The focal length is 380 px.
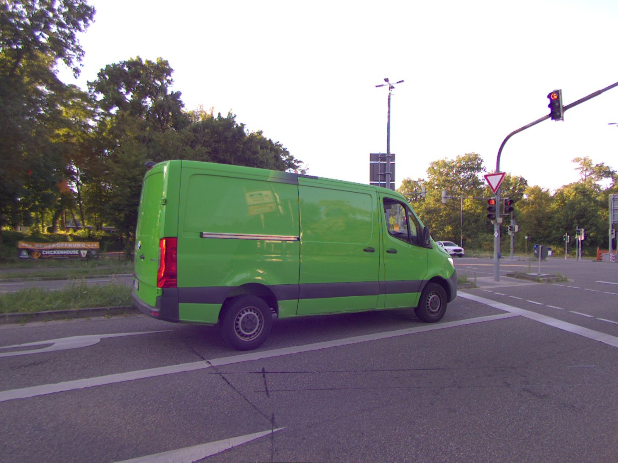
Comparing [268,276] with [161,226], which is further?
[268,276]

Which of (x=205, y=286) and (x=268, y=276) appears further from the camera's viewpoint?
(x=268, y=276)

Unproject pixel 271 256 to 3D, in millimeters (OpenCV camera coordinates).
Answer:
(-508, 318, 5084)

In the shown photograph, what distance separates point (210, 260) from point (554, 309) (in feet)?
24.4

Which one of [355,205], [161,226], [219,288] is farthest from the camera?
[355,205]

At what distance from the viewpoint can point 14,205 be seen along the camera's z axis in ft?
62.5

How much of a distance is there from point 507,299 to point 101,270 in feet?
50.7

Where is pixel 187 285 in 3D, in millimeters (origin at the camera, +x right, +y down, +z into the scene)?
(-1452, 621, 4469)

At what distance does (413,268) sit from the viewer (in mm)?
6663

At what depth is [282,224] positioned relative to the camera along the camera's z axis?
523 cm

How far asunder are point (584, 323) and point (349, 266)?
4.44 metres

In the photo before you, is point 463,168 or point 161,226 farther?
point 463,168

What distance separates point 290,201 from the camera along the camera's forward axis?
5319 millimetres

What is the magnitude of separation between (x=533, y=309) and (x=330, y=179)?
5.54m

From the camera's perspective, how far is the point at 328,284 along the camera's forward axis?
18.2ft

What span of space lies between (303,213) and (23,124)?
63.1 ft

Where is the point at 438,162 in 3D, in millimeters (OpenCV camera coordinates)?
(26287, -13494, 79029)

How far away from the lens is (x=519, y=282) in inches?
526

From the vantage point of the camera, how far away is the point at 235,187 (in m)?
4.90

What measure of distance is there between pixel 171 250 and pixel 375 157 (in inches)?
1191

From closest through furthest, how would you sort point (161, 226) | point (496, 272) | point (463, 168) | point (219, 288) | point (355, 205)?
point (161, 226), point (219, 288), point (355, 205), point (496, 272), point (463, 168)

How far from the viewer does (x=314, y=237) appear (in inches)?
217

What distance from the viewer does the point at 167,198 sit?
436cm
